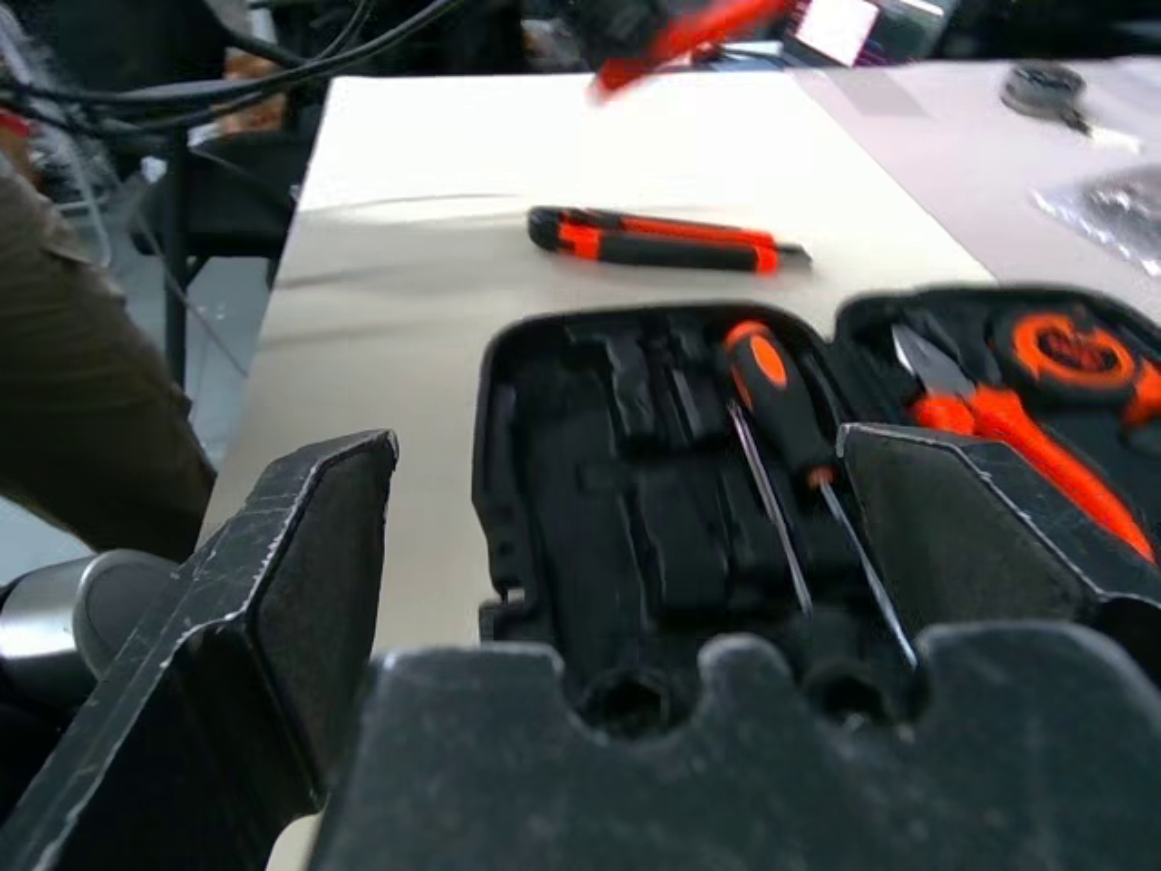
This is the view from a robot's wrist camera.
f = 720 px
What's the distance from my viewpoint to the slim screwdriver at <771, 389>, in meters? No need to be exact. 0.28
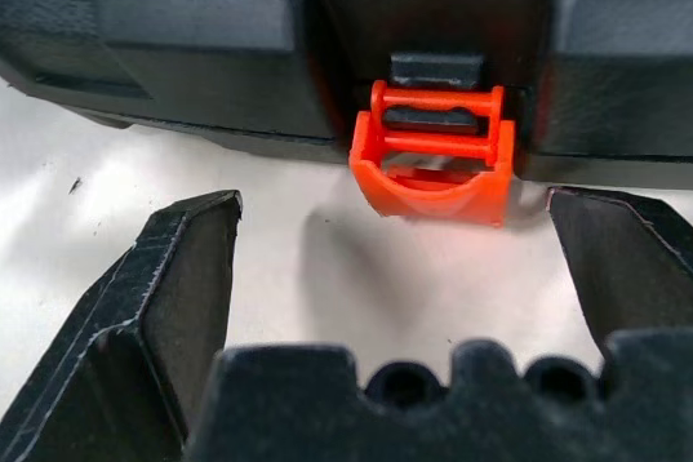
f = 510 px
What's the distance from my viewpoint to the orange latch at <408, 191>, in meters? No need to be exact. 0.10
